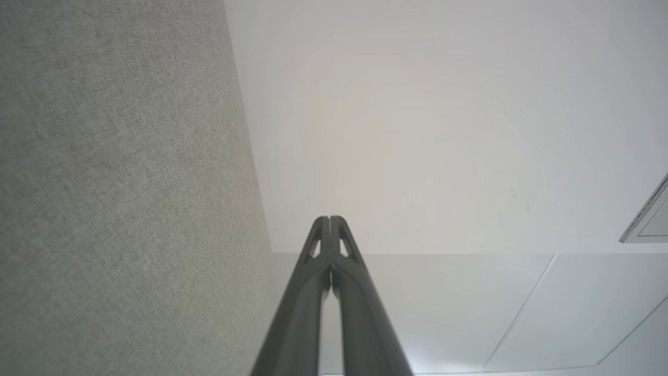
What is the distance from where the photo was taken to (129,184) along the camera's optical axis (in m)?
0.16

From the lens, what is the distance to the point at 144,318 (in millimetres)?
174

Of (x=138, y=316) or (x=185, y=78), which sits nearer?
(x=138, y=316)

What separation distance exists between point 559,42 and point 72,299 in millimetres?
681

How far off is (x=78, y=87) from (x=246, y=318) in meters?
0.34

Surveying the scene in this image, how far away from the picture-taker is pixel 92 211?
138 mm

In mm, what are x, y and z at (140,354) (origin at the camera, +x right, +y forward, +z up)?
(-134, 169, -107)

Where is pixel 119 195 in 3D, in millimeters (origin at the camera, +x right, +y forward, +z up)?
(-133, 155, 2)

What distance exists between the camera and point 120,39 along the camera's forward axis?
156mm

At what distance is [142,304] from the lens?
0.566ft

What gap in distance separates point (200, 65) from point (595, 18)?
0.62 meters

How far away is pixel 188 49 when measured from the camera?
9.31 inches

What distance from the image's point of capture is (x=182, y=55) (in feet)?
0.75

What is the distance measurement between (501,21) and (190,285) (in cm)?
58.5

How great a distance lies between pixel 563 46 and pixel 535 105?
10.2 centimetres

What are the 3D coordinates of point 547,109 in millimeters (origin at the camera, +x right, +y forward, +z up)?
(403, 467, 169)

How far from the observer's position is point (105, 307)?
0.475ft

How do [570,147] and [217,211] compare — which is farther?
[570,147]

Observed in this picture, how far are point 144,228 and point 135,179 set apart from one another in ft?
0.11

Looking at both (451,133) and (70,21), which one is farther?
(451,133)

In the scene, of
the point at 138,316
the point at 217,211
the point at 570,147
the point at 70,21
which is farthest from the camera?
the point at 570,147

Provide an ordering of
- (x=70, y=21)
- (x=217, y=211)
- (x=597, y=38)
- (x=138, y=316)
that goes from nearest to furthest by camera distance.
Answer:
(x=70, y=21), (x=138, y=316), (x=217, y=211), (x=597, y=38)

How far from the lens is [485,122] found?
485 millimetres
